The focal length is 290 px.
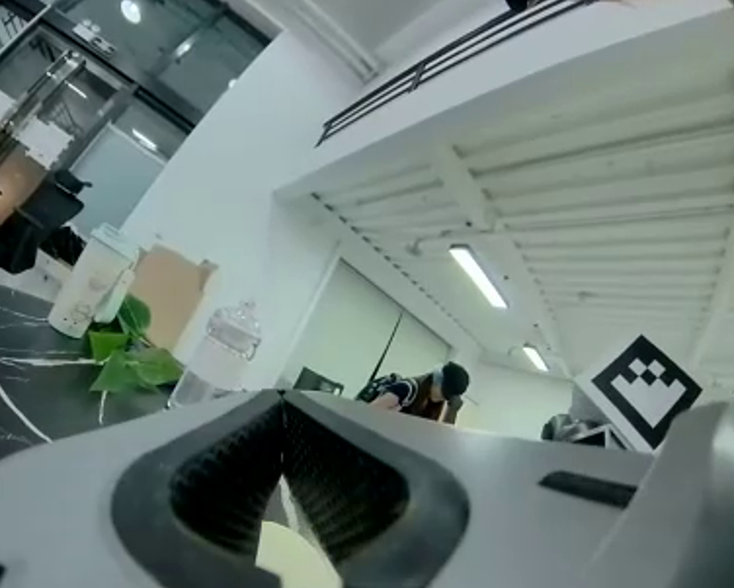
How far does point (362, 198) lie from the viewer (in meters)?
3.193

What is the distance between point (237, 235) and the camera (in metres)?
2.896

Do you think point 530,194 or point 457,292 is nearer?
point 530,194

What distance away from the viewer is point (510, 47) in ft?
4.395

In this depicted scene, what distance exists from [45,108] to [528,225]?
16.350ft

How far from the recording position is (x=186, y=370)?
0.363 metres

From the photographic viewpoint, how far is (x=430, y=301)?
203.60 inches

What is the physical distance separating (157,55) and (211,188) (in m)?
1.964

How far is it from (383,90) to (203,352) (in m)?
3.336

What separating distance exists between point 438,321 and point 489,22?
14.317 feet

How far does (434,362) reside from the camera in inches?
218.12

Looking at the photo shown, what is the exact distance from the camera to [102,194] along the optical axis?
2.120m

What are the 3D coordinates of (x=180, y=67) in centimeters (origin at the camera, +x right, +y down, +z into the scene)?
(-211.5, -275.8, 243.2)

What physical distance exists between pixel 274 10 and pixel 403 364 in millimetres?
5672

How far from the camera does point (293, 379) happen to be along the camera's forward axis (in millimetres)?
3593

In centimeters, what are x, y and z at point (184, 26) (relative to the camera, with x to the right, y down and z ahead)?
(-213.8, -346.4, 235.0)

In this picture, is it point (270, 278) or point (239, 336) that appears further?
point (270, 278)

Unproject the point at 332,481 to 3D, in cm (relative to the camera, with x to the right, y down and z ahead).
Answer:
(-0.8, 5.7, 8.4)

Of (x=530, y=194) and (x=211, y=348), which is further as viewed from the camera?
(x=530, y=194)

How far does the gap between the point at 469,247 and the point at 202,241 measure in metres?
2.600

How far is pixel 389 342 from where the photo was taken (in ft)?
15.479
